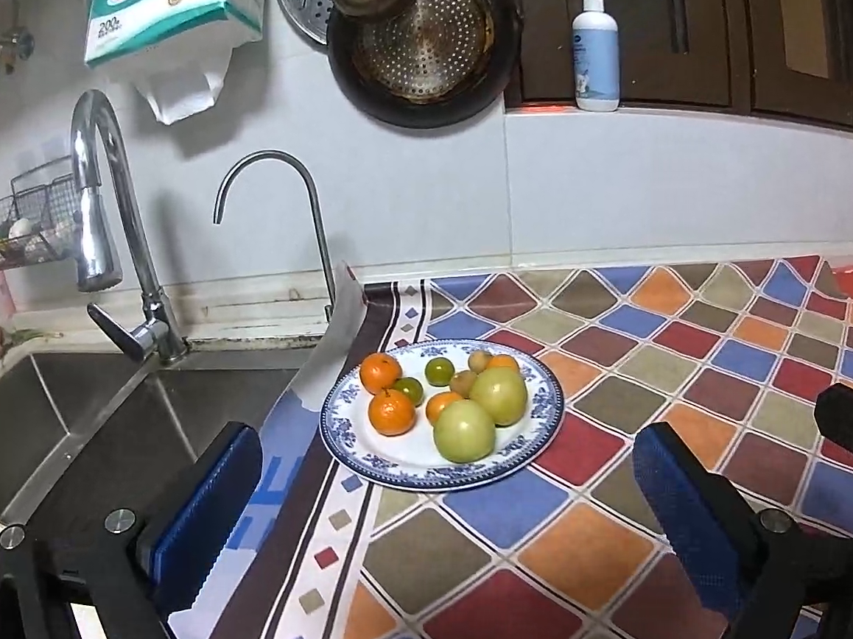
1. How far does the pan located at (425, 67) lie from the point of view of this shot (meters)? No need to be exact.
0.46m
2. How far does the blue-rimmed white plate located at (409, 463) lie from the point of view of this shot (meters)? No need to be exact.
0.34m
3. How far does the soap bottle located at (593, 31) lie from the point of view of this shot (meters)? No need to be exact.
0.48m
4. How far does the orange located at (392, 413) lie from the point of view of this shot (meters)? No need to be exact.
0.37m
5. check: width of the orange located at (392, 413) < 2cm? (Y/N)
N
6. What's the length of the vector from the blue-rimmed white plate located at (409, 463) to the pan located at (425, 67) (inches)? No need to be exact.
16in
